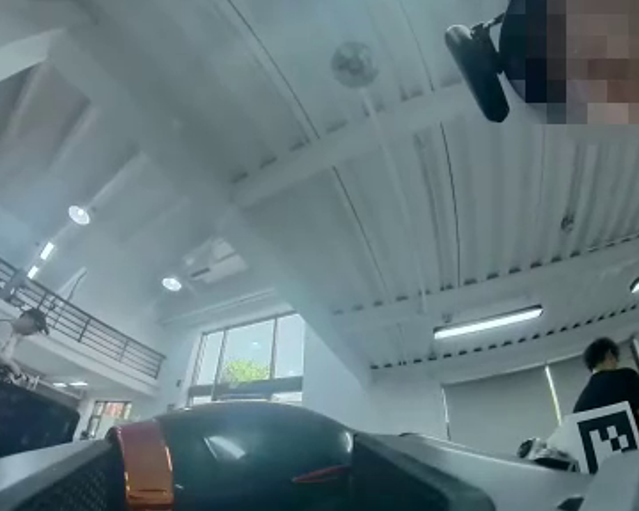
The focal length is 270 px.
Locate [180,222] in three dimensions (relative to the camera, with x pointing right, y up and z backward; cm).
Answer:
(-316.8, 86.7, -568.2)

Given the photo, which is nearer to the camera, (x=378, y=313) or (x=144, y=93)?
(x=144, y=93)

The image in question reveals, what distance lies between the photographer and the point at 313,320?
9.129ft

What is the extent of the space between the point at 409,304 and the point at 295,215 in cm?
161.7

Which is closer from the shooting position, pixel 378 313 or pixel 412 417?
pixel 378 313

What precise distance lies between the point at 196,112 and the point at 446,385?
15.476 feet

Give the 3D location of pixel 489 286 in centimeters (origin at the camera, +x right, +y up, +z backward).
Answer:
(177.1, -26.0, -269.6)

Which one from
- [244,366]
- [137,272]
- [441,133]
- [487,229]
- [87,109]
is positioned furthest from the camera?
[137,272]

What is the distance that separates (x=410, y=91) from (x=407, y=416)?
4.16m

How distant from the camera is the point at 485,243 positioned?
92.85 inches

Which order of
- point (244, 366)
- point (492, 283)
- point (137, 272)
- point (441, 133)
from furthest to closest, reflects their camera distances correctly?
point (137, 272) → point (244, 366) → point (492, 283) → point (441, 133)

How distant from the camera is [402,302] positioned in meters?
2.92

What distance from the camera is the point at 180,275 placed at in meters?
6.62

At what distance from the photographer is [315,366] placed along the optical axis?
4885 millimetres

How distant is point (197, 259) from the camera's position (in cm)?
596.7

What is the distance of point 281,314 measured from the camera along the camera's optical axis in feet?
20.95

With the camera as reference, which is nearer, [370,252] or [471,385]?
[370,252]

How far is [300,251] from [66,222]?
21.999 ft

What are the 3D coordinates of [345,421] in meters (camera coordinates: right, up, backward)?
(0.550, -2.717, -3.987)

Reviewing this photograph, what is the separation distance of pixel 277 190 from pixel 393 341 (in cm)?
279.4

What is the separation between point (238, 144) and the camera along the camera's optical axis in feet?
5.42

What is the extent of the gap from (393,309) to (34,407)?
10.107ft

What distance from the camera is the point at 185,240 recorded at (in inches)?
237.73
